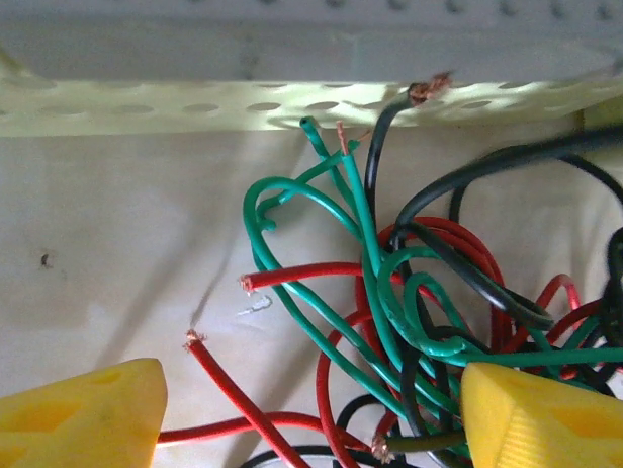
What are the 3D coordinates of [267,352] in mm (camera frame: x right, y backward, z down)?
(-13, -113, 34)

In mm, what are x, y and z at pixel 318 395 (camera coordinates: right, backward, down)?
(2, -108, 44)

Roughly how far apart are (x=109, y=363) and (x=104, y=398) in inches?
1.40

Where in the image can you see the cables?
[396, 295]

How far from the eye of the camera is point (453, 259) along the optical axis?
95mm

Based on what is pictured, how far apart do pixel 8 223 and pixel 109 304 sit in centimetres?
3.2

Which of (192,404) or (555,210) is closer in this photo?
(192,404)

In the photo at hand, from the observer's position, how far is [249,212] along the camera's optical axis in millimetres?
105

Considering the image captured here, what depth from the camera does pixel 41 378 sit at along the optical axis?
10.0cm

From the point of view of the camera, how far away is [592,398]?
2.88 inches

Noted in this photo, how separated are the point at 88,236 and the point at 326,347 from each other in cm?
7.0

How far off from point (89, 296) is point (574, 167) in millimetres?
164

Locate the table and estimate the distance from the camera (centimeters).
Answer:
(104, 253), 10.5 centimeters

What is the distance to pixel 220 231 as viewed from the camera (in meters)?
0.11

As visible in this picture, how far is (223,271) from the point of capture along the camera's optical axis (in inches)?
4.41

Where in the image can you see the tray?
(195, 105)

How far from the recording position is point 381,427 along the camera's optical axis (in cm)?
11.5

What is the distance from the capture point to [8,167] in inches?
3.98

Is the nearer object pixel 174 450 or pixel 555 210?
pixel 174 450
